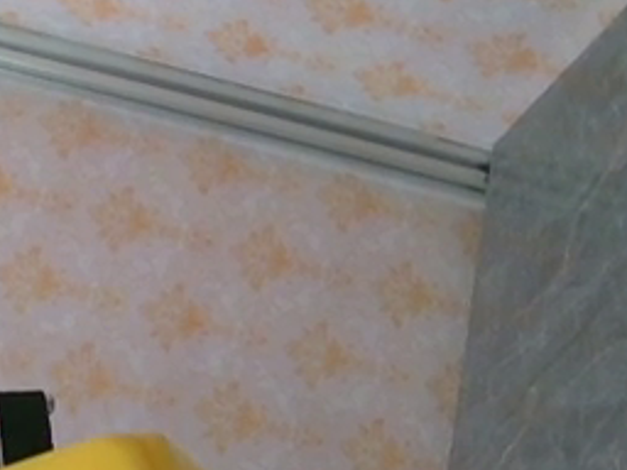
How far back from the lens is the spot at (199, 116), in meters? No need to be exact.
It's roughly 0.84 meters from the lens.

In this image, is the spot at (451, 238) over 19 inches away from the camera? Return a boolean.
True

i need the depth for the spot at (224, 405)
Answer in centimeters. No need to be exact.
I'd say 77 centimeters.

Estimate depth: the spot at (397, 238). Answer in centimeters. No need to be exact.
Maybe 86 centimeters.

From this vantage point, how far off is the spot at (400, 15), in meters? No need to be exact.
About 0.73 meters from the camera.

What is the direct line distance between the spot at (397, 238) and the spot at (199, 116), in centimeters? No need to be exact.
I get 20 centimeters.

